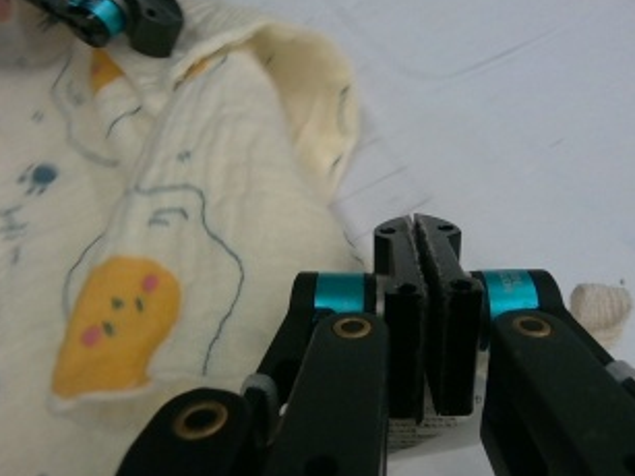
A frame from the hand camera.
What's the distance to the surface at <404, 334> from the camera position?
Answer: 3.1 in
How far does the camera sit from the surface at <13, 133>?
Answer: 8.9 in
Along the viewing direction, how far away is the surface at <371, 162>?
Answer: 7.9 in
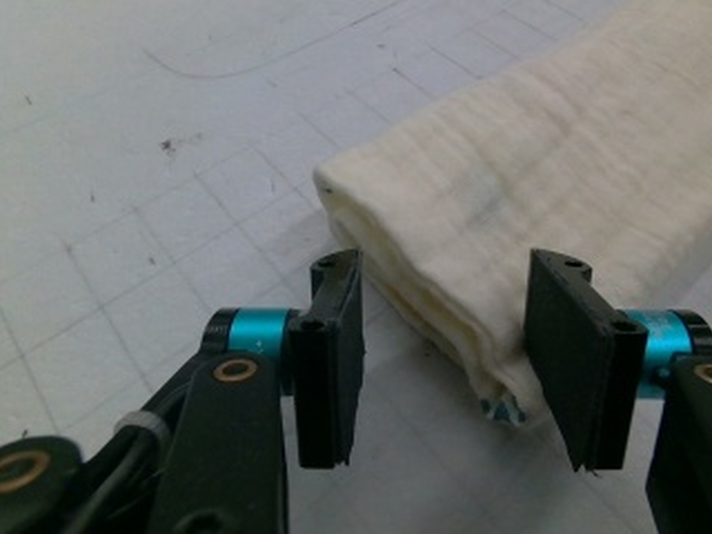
What's the distance to the surface at <584, 477> from the camera position?
Answer: 3.8 in
How far does the camera sit from the surface at <203, 216>?
Answer: 5.5 in
Along the viewing direction, how far away is the surface at <96, 221>?
Answer: 5.6 in
